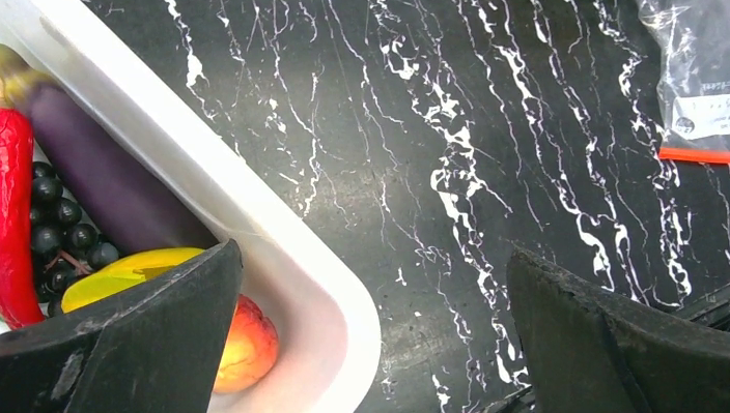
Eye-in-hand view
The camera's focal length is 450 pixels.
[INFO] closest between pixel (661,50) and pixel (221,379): pixel (221,379)
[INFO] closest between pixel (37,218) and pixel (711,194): pixel (37,218)
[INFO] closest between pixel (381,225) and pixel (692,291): pixel (381,225)
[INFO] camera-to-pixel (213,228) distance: 31.0 cm
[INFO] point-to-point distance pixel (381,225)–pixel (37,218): 24.2 cm
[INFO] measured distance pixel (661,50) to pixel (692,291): 29.8 cm
